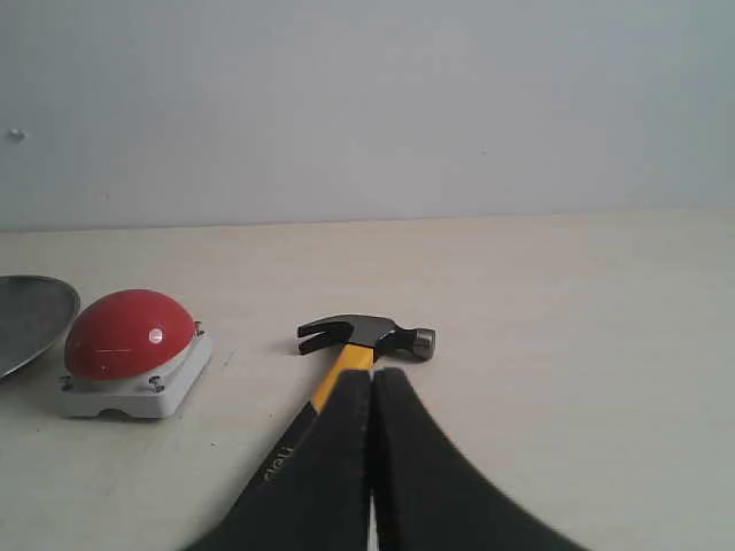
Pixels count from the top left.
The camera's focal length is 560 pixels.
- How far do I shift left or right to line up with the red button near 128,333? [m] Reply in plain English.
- To line the gripper up with the red button near 128,333, it needs to move 0.166 m to the left.
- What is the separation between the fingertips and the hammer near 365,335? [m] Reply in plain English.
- The distance separating the hammer near 365,335 from the fingertips is 0.329 m.
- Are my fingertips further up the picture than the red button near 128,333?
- No.
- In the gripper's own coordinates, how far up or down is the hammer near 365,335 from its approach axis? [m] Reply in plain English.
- The TCP, moving up or down in gripper coordinates to center on the hammer near 365,335, needs to go 0.143 m down.
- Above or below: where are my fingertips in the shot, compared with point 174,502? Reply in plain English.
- In the shot, the fingertips are above point 174,502.
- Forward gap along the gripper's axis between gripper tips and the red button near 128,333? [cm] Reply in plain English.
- In the pointing direction, the distance still to close between the jaws and the red button near 128,333 is 25.8 cm.
